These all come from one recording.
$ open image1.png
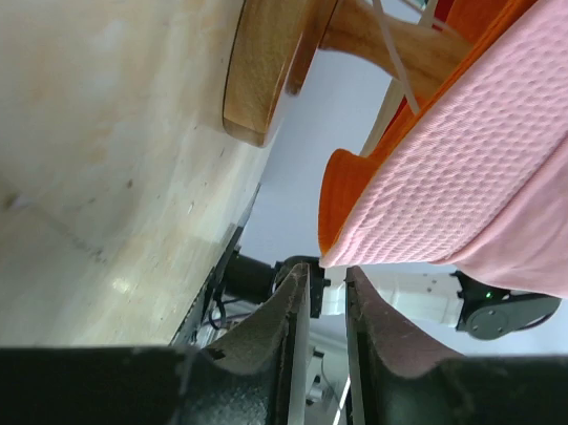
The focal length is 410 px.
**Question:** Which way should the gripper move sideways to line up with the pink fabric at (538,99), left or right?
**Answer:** Right

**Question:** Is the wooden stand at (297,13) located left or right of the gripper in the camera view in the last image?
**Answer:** Left

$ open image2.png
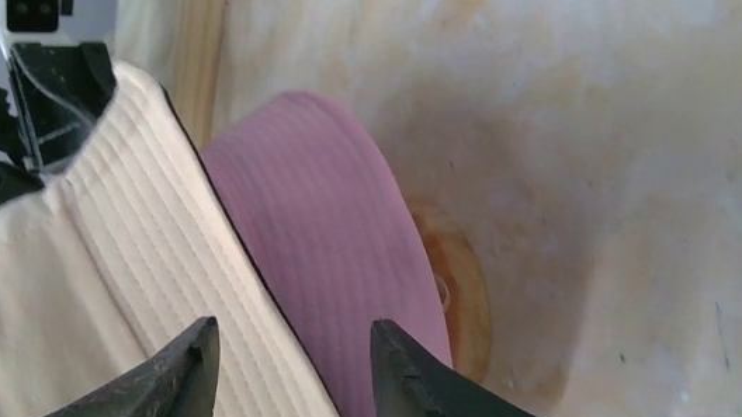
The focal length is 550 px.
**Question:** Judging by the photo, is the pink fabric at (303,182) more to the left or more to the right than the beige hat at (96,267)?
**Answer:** Right

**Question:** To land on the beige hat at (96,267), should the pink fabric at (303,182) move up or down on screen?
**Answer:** Down

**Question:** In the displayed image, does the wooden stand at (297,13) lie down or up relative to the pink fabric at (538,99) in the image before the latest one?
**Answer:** Up

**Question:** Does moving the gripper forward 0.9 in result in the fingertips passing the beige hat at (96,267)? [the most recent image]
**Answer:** No

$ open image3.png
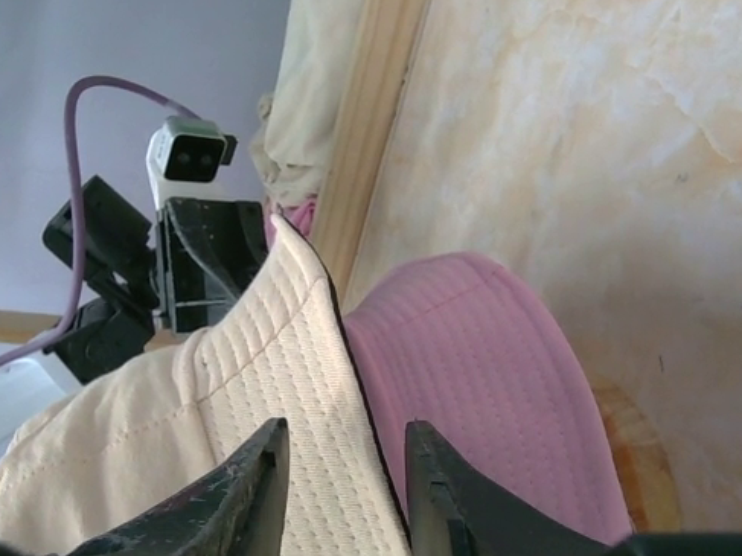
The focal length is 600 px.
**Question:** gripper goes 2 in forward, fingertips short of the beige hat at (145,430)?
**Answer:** No

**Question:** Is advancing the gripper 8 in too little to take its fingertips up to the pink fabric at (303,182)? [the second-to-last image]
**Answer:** No

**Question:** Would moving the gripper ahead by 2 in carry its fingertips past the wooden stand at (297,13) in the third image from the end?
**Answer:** No

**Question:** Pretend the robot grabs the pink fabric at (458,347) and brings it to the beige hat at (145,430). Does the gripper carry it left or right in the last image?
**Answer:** Left

